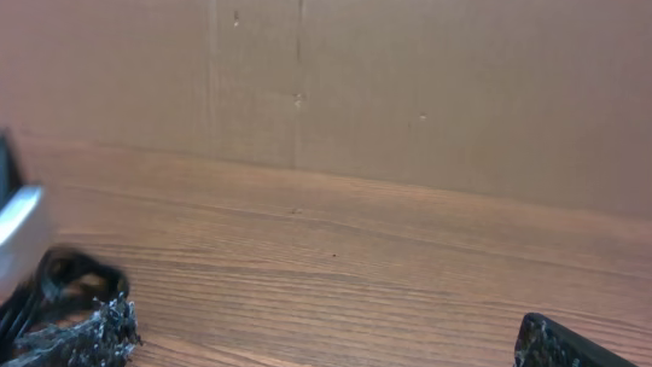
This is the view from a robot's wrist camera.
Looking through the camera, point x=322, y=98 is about 61 cm away.
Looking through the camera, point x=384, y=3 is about 55 cm away.
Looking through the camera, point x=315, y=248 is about 45 cm away.
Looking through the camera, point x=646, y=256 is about 48 cm away.
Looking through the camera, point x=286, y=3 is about 57 cm away.
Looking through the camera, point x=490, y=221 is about 53 cm away.
